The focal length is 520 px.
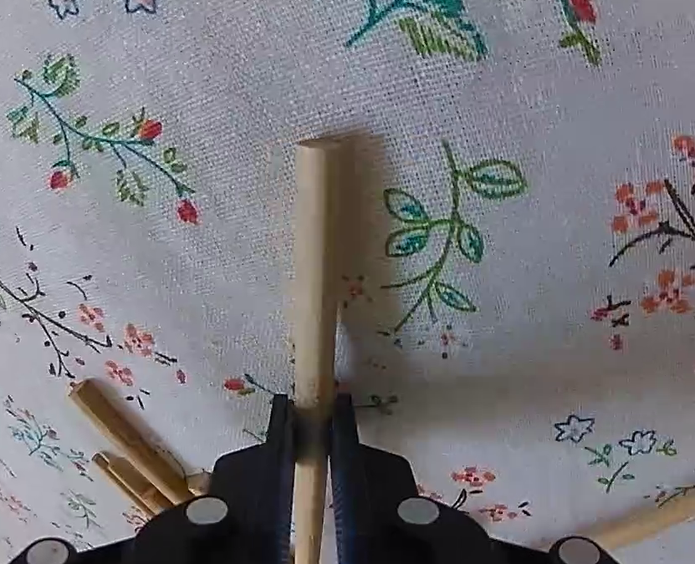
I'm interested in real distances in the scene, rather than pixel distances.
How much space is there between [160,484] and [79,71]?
0.13 metres

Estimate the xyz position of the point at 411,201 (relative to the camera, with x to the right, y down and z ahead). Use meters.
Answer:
(0.011, -0.014, 0.089)

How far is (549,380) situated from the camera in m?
0.10

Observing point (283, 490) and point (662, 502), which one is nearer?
point (283, 490)

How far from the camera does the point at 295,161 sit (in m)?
0.09

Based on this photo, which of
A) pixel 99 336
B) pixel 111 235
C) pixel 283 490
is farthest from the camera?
pixel 99 336

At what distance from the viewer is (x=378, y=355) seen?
11.0 cm

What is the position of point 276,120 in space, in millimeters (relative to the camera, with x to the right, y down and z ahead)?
(-12, -28, 86)

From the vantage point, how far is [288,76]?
0.266ft

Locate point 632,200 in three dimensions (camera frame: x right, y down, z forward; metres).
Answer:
(0.049, -0.014, 0.078)

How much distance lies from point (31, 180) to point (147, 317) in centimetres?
4.5

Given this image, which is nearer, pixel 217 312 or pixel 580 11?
pixel 580 11

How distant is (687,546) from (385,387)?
120mm

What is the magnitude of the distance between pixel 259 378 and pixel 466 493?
64 millimetres

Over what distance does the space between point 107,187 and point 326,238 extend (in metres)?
0.05

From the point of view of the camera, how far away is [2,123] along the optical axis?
0.10m

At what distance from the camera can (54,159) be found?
0.10 m

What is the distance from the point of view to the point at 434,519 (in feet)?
0.25

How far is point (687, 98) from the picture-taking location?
0.07 meters

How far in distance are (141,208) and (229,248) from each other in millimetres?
21

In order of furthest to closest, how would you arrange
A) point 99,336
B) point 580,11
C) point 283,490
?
1. point 99,336
2. point 283,490
3. point 580,11

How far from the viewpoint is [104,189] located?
103 mm

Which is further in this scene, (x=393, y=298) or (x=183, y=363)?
(x=183, y=363)
